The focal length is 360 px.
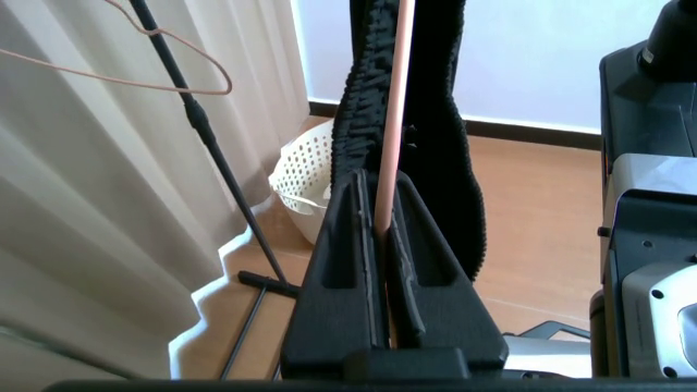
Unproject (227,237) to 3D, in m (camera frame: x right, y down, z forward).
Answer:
(-0.472, 0.166, 1.412)

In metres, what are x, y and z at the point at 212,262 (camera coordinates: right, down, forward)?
(-0.477, 0.240, 1.274)

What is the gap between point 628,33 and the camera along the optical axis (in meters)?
1.22

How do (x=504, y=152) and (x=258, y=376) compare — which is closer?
(x=258, y=376)

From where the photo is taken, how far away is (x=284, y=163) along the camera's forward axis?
52.77 inches

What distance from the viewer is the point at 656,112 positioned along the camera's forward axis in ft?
1.29

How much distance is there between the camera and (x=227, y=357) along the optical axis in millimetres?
1197

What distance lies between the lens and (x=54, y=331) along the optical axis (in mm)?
766

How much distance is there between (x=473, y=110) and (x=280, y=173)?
958 millimetres

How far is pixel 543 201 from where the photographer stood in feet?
4.73

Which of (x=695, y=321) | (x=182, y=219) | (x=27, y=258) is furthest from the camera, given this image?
(x=182, y=219)

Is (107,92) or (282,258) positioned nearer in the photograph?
(107,92)

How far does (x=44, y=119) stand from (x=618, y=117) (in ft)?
3.10

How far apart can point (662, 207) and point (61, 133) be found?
3.192 ft

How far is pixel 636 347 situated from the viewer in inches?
10.38

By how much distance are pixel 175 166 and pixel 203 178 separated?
0.11 m

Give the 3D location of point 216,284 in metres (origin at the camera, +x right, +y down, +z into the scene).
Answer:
(-0.494, 0.338, 1.351)

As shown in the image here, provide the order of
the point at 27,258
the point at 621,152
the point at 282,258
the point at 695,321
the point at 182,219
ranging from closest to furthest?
the point at 695,321 < the point at 621,152 < the point at 27,258 < the point at 182,219 < the point at 282,258

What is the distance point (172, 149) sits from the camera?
1036 mm

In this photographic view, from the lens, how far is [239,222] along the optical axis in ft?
4.65

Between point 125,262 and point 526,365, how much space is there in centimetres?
103.0

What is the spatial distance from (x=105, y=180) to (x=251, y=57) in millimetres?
678

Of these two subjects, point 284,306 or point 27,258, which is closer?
point 27,258
